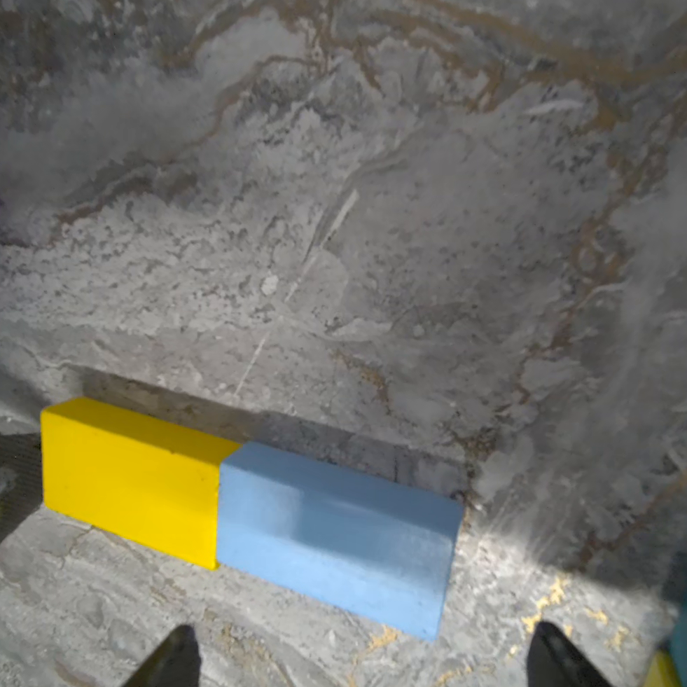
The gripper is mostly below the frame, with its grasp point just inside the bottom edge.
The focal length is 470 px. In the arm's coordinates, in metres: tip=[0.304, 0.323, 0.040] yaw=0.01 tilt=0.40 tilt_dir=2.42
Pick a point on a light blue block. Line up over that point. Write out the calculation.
Light blue block: at (335, 540)
Where the gripper would land: (392, 610)
Gap right in the picture ~ -0.014 m
Gap up in the picture ~ 0.014 m
Picture right, in the arm's axes = (cos(yaw), sin(yaw)) = (cos(0.01), sin(0.01)) = (1.000, 0.010)
Picture up, in the arm's axes = (-sin(yaw), cos(yaw)) = (-0.010, 1.000)
Move = gap right * picture right + gap up * picture up = -0.014 * (1.000, 0.010) + 0.014 * (-0.010, 1.000) = (-0.014, 0.014) m
Target = tip + move = (0.304, 0.323) + (-0.014, 0.014) = (0.290, 0.337) m
Length of the move = sqrt((-0.014)**2 + 0.014**2) = 0.01980 m
Lined up already (within 0.02 m)? 0.01980 < 0.02, so yes
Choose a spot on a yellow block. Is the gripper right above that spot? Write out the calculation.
Yellow block: at (132, 474)
Where the gripper would land: (392, 610)
Gap right in the picture ~ -0.072 m
Gap up in the picture ~ 0.022 m
Picture right, in the arm's axes = (cos(yaw), sin(yaw)) = (cos(0.01), sin(0.01)) = (1.000, 0.010)
Picture up, in the arm's axes = (-sin(yaw), cos(yaw)) = (-0.010, 1.000)
Move = gap right * picture right + gap up * picture up = -0.072 * (1.000, 0.010) + 0.022 * (-0.010, 1.000) = (-0.072, 0.021) m
Target = tip + move = (0.304, 0.323) + (-0.072, 0.021) = (0.232, 0.344) m
Length of the move = sqrt((-0.072)**2 + 0.021**2) = 0.075 m
Lined up (within 0.02 m)? 0.075 >= 0.02, so no
